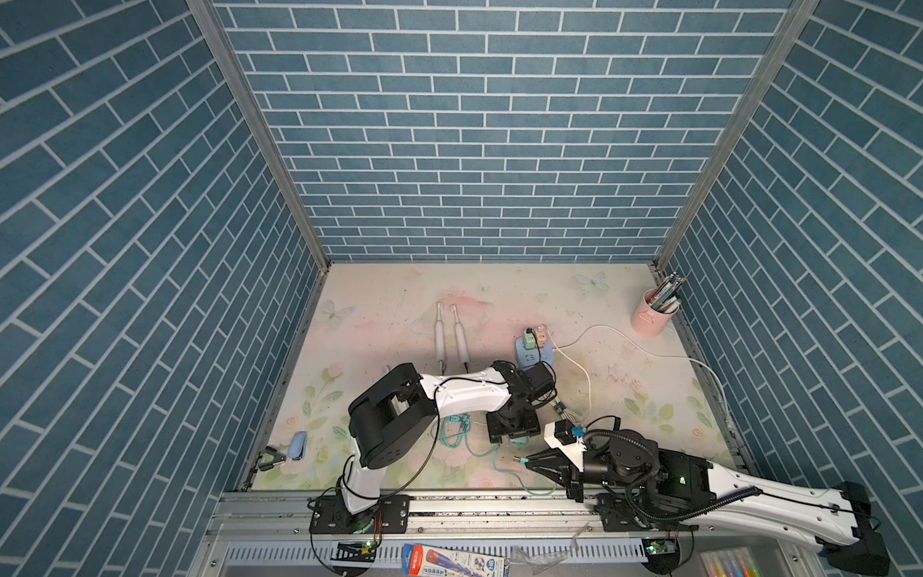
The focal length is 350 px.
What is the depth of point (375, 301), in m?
1.13
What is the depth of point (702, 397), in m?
0.94
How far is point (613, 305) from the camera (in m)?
1.14
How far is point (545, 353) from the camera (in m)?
0.97
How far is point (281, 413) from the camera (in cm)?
89.8
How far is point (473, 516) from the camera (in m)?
0.77
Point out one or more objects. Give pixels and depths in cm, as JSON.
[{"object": "pink plug adapter", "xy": [541, 331], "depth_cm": 96.1}, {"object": "green plug adapter", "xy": [529, 343], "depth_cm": 94.9}, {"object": "aluminium base rail", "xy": [530, 528], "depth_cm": 74.2}, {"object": "white power strip cord", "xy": [638, 342], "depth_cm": 103.6}, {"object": "pink pen holder cup", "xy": [654, 308], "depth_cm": 100.1}]
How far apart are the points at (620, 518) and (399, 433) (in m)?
0.57
